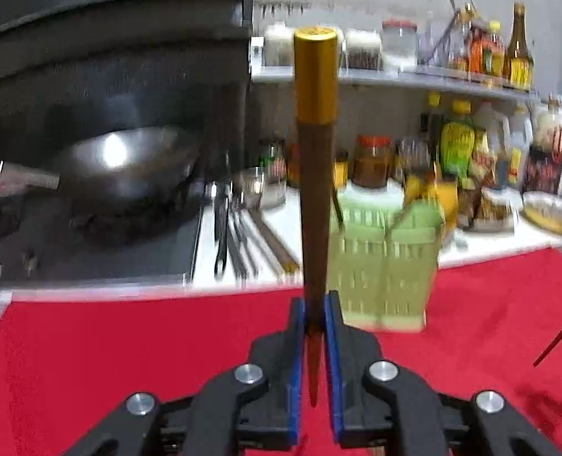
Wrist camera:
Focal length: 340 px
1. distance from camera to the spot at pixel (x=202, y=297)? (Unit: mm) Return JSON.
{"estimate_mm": 453}
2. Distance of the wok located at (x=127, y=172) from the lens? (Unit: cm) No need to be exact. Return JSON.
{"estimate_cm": 48}
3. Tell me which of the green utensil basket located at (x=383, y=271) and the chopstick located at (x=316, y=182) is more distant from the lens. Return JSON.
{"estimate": "green utensil basket"}
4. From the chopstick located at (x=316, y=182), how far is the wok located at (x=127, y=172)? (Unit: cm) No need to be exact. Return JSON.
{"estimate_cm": 49}
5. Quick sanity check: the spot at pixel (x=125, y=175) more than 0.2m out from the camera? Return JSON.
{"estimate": true}
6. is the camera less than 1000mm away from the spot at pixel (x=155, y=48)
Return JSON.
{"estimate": true}
